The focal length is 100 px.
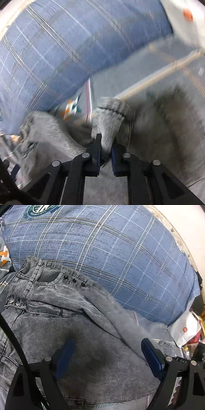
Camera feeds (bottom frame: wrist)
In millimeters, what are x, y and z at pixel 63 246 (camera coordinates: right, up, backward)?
(-123, 192, -245)

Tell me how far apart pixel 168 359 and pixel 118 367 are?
15.4 cm

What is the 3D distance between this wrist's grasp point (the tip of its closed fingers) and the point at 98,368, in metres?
0.08

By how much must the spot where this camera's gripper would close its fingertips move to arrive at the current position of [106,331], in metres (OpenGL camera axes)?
(0.002, -0.019, -0.113)

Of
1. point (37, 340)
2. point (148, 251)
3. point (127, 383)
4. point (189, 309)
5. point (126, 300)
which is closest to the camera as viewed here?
point (37, 340)

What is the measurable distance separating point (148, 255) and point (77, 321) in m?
0.34

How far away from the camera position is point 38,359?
0.378 feet

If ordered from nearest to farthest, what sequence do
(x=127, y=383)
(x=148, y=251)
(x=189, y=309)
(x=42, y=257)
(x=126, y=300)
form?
(x=127, y=383)
(x=42, y=257)
(x=148, y=251)
(x=126, y=300)
(x=189, y=309)

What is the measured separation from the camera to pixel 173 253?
312 millimetres

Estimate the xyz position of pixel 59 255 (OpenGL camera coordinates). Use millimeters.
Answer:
(-137, 166, -256)

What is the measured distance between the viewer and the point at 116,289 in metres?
0.36

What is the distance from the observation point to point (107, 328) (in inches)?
9.48

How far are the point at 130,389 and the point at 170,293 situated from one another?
1.531ft

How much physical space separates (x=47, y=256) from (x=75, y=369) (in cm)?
32.0

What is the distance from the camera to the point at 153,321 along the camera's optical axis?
19.31 inches

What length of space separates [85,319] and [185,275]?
22.44 inches

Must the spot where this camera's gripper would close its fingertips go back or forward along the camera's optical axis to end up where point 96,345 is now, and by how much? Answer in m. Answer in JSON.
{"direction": "forward", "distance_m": 0.069}

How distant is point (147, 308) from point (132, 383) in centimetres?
34.7

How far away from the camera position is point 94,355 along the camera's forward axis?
179 mm

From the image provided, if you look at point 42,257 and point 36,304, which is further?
point 42,257

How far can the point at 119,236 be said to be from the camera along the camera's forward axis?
0.26m

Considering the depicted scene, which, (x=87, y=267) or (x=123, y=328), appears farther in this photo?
(x=87, y=267)

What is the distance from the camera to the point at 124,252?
0.29 metres

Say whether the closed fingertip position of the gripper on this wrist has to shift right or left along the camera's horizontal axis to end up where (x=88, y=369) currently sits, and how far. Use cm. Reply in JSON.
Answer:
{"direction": "left", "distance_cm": 3.3}

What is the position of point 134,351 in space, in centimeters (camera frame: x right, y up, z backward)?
(8.7, -12.1, -23.8)

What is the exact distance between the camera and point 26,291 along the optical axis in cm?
17.7

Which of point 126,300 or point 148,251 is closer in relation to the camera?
point 148,251
